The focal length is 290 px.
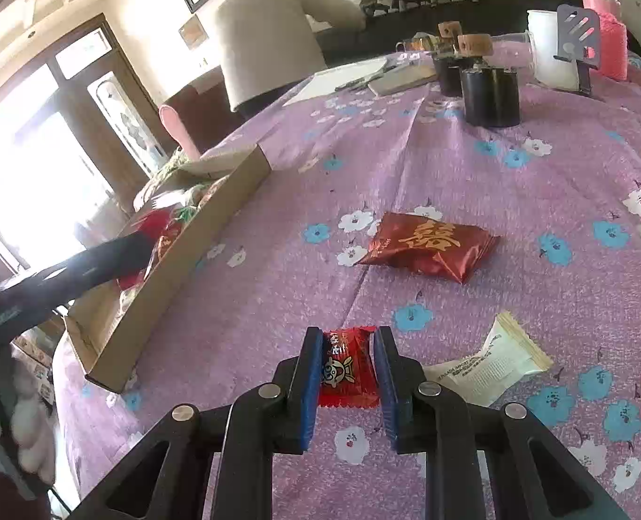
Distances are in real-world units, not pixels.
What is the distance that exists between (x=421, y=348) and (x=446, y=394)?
0.056 metres

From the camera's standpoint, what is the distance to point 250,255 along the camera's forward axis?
0.239 metres

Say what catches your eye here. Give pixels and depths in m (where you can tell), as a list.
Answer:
- white packet [493, 360]: 0.101 m
- pink bottle [604, 27]
- box wall [188, 256]: 0.256 m
- small red packet [348, 369]: 0.106 m
- white jug [550, 49]

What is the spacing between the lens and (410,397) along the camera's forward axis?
7.6 centimetres

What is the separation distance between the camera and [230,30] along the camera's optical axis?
0.683 metres

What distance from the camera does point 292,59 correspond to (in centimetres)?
77.4

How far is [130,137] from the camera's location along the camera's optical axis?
8.327 ft

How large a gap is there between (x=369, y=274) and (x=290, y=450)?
0.123 metres

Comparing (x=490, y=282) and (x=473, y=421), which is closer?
(x=473, y=421)

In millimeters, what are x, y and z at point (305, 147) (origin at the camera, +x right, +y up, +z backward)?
(-20, 139, -337)

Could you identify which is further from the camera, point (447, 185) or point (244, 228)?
point (244, 228)

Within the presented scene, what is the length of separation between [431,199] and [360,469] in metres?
0.175

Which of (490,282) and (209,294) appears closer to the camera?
(490,282)

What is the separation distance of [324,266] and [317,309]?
1.31 inches

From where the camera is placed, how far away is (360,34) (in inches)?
46.05

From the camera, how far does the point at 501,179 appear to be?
0.175 m

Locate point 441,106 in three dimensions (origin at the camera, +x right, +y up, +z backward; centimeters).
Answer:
(13.6, 18.0, -28.1)

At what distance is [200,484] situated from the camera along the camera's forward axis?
0.053 meters
